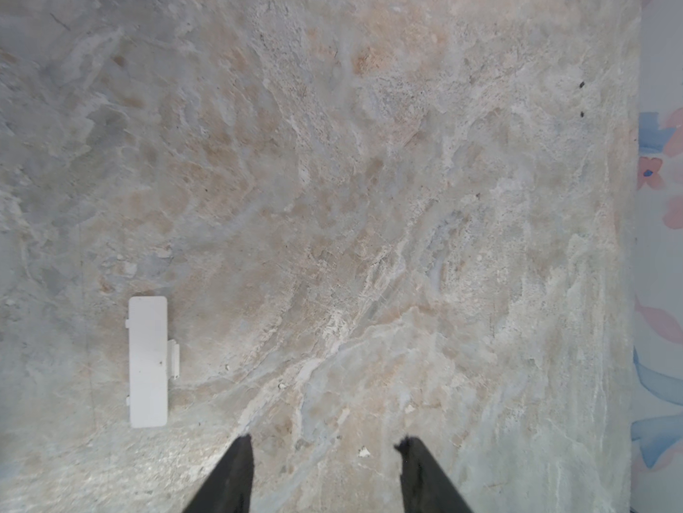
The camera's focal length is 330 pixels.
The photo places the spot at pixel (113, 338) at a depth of 0.149m.
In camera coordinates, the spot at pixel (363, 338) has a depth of 0.216m.
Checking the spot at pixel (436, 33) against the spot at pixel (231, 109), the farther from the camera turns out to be the spot at pixel (436, 33).
